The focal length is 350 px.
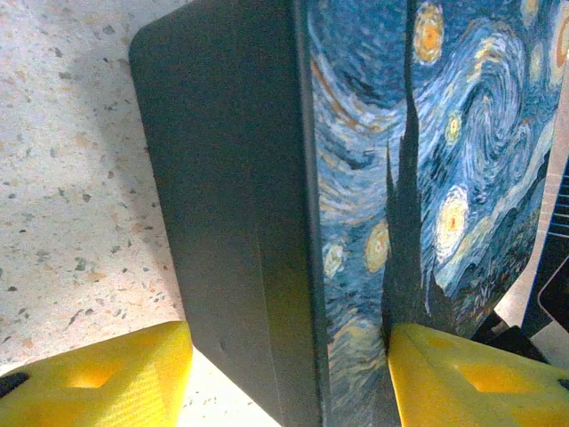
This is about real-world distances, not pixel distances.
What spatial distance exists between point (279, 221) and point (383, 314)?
4.0 centimetres

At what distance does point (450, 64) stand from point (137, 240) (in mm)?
105

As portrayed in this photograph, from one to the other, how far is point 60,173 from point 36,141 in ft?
0.03

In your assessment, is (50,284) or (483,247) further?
(483,247)

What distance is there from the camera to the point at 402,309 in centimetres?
9.2

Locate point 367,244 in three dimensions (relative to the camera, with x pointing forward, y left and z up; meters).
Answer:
(0.074, -0.018, -0.007)

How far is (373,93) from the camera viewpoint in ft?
0.21

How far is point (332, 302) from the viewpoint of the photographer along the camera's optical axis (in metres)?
0.07

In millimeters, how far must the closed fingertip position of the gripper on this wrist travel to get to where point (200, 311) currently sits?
39

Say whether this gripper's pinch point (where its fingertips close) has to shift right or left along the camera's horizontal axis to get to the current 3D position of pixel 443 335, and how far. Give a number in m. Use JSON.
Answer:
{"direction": "right", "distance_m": 0.036}

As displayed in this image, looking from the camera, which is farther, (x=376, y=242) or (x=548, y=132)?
(x=548, y=132)

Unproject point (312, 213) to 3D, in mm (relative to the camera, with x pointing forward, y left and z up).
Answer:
(61, -5, 0)

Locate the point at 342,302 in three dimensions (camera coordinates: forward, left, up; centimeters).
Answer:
(7.2, -1.2, -1.9)

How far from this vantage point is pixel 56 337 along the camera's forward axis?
10.4cm

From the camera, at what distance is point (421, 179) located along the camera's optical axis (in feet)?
0.28

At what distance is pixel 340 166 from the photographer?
6.3 cm

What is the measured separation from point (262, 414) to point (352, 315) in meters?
0.13

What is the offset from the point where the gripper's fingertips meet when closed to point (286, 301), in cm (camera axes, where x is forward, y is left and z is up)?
(-2.0, 0.1, 1.6)

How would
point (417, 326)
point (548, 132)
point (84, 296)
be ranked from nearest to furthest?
point (417, 326)
point (84, 296)
point (548, 132)

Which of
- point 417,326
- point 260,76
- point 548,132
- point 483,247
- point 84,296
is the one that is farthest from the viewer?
point 548,132

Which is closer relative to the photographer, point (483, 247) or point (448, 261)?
point (448, 261)

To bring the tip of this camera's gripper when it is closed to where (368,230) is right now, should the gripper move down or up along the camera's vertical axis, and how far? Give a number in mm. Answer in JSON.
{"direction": "up", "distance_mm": 30}

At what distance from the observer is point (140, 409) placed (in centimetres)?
6.5

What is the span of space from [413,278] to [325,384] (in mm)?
37

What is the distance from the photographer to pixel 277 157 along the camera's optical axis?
62 mm

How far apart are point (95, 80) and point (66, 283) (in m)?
0.06

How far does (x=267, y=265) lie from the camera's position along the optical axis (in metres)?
0.07
